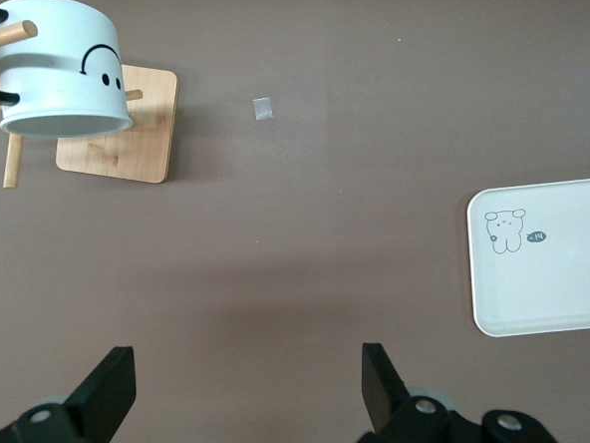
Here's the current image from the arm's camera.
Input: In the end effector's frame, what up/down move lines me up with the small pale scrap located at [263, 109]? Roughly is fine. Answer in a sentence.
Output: The gripper's vertical error to the small pale scrap located at [263, 109], expressed in its own frame, is 17 centimeters up.
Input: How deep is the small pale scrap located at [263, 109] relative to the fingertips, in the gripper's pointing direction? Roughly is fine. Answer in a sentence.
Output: The forward offset of the small pale scrap located at [263, 109] from the gripper's fingertips along the approach axis is 40 centimeters.
